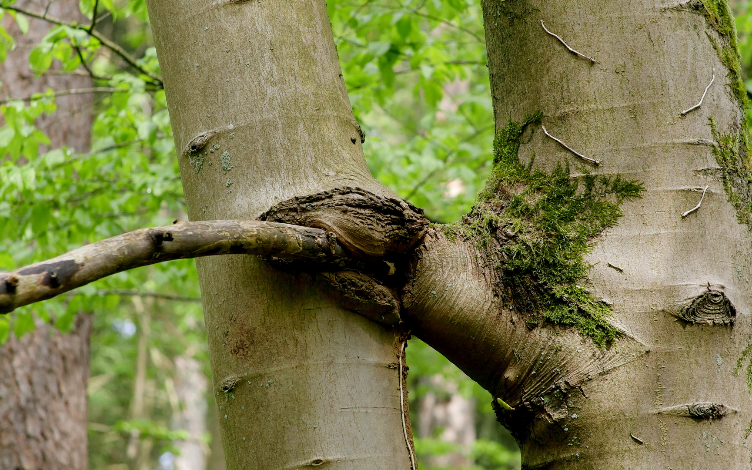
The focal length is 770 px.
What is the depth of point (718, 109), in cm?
129.8
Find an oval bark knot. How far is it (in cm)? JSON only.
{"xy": [356, 220], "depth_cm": 119.6}
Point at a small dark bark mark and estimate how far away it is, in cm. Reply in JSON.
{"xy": [699, 411], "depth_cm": 115.7}
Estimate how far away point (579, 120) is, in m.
1.302
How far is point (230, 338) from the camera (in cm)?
119.2
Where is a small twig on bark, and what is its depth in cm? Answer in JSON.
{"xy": [567, 45], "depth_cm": 132.7}
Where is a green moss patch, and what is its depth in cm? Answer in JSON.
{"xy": [545, 234], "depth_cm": 128.9}
